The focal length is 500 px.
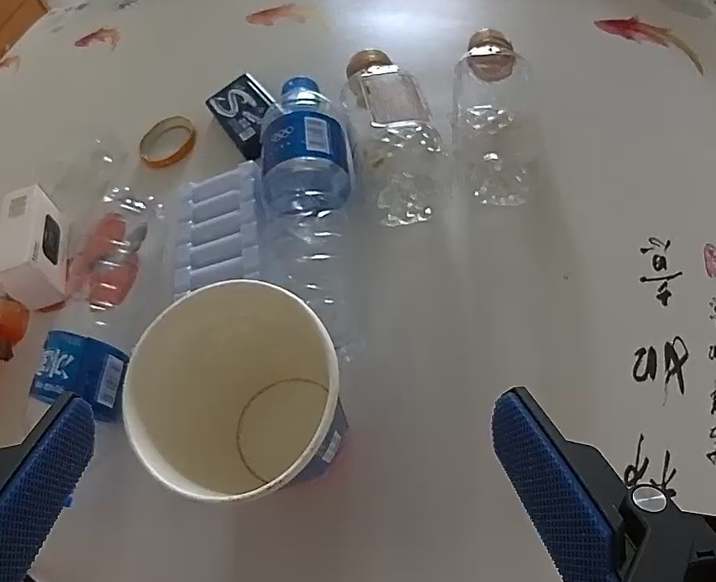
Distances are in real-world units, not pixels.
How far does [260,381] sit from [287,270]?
0.089 m

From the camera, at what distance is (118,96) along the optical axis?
0.504 m

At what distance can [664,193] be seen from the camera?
1.057ft

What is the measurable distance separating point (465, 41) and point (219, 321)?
1.199ft

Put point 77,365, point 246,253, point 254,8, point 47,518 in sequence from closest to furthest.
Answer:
point 47,518 → point 77,365 → point 246,253 → point 254,8

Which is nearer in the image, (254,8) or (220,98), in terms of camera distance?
(220,98)

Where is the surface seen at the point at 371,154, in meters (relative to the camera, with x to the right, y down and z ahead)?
(0.009, -0.086, 0.308)

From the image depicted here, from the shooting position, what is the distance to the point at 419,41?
445 millimetres

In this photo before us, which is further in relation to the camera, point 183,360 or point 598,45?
point 598,45

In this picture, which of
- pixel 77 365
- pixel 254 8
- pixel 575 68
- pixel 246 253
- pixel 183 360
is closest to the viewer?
pixel 183 360

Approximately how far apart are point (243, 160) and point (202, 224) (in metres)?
0.082

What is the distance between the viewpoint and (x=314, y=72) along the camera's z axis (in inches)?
17.64

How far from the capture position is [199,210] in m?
0.366

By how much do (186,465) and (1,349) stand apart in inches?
11.03

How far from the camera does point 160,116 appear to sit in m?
0.466

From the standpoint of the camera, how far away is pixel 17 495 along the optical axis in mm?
67

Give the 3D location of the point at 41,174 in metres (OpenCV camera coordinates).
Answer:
(-0.351, -0.129, 0.468)

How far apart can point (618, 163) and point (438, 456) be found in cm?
25.4

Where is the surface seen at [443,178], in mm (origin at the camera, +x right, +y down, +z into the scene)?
(65, -83, 363)

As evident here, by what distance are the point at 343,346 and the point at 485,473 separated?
0.119 metres

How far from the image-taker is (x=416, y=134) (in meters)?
0.312

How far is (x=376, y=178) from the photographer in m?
0.311

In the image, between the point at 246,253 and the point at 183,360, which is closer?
the point at 183,360
